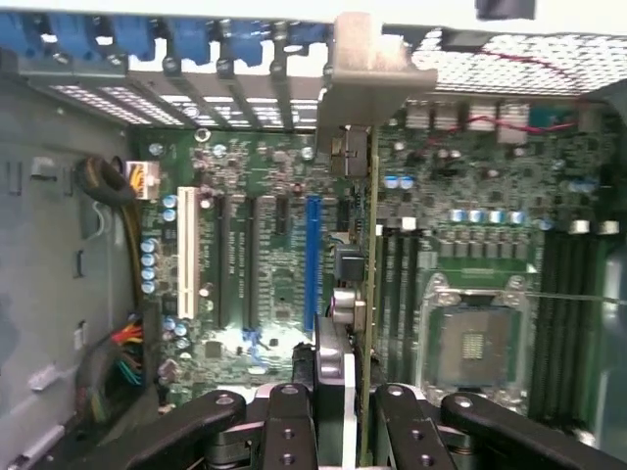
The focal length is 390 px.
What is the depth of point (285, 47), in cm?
14.3
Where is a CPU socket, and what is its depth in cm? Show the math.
Position in the image: (474, 345)
Opposite edges: (419, 336), (529, 343)
Span in the image = sqrt((529 - 419)^2 + (343 - 336)^2) = 110 px
Actual span ≈ 7.9 cm
Distance from the camera = focal length * actual span / span in the image = 390 * 7.9 / 110 = 28.0 cm
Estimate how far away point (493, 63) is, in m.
0.169
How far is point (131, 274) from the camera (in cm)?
25.8
